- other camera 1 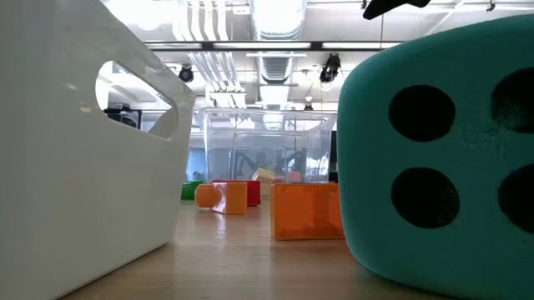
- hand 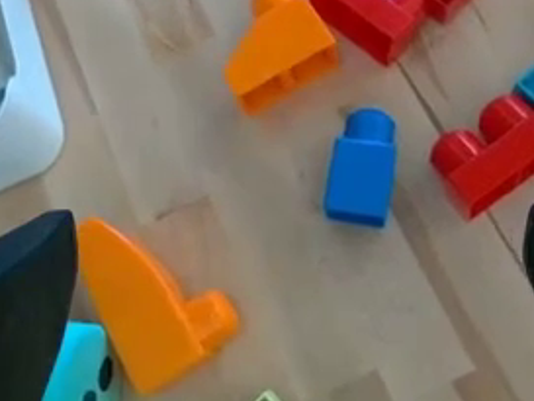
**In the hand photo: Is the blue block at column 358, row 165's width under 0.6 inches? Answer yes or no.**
no

